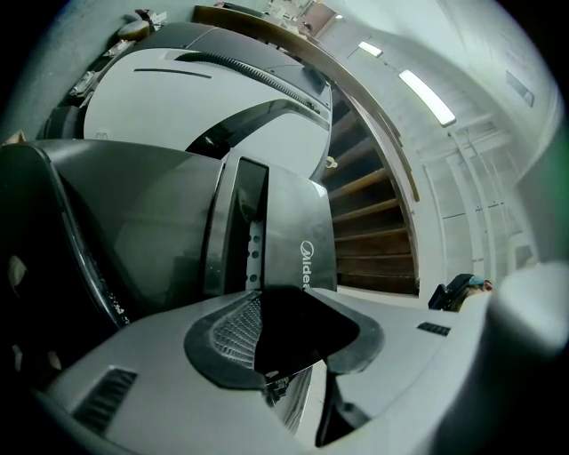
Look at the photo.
Please tell me the depth of the brand name as seen from the camera. If something is missing from the image, reply unknown.
approximately 12.0 cm
